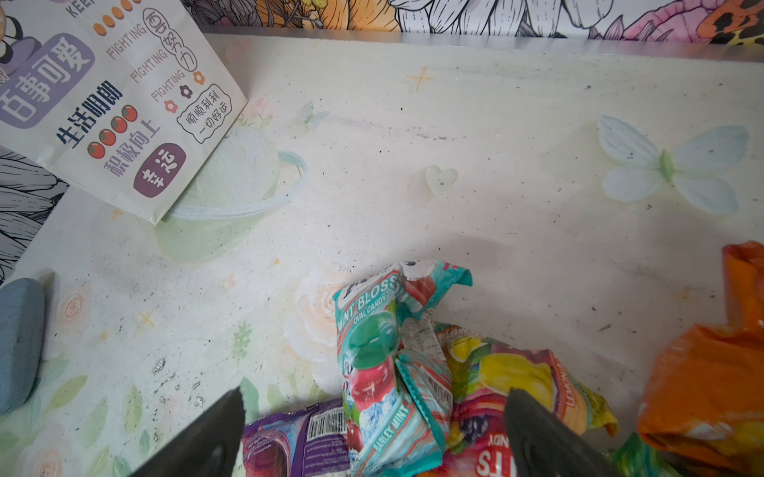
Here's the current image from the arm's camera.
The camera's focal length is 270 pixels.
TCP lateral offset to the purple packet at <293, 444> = 59 mm to the left.
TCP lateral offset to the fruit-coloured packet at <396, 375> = 14 mm to the right.
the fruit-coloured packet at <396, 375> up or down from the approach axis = Down.
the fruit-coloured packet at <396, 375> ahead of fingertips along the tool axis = 46 mm.
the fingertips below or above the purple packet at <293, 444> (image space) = Above.
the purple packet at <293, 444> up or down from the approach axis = Down.
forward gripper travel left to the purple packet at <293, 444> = 57 mm.
